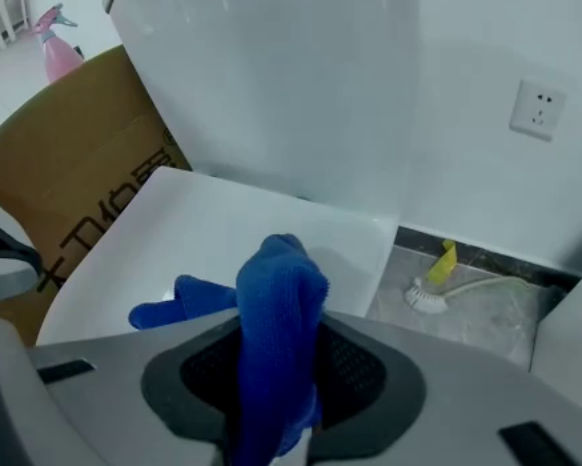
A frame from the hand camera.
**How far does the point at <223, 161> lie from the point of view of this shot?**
about 25.0 cm

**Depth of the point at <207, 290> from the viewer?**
about 12.1 cm

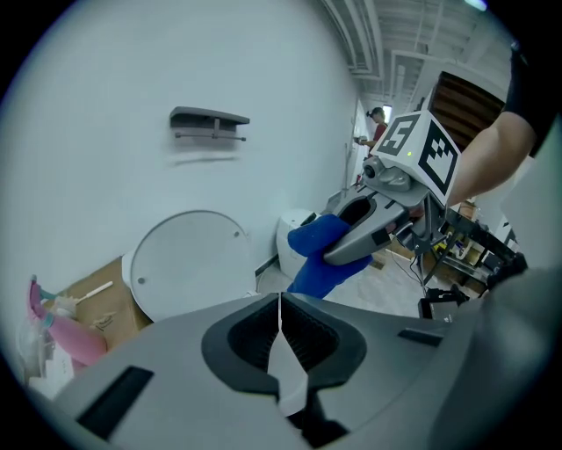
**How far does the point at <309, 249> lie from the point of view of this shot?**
about 13.2 cm

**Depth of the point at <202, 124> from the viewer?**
about 40.0 cm

